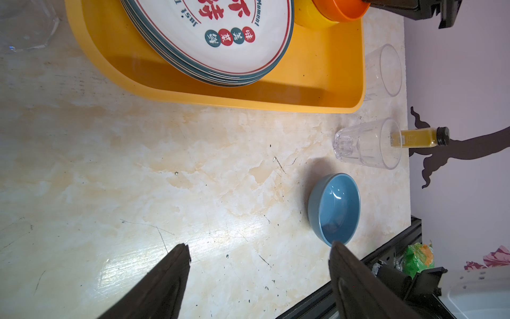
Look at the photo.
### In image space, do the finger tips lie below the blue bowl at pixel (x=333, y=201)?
yes

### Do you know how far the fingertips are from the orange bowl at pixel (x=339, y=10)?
about 28.8cm

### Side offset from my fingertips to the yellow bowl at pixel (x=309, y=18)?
right by 8.0cm

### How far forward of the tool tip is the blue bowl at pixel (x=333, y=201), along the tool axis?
about 20.5cm

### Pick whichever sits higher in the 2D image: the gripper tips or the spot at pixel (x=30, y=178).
the spot at pixel (x=30, y=178)

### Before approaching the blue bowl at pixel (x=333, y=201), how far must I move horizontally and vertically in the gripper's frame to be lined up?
right by 15.1cm, then down by 14.5cm

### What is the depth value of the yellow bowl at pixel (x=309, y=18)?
about 26.3cm

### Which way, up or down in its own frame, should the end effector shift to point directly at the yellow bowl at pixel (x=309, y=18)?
up

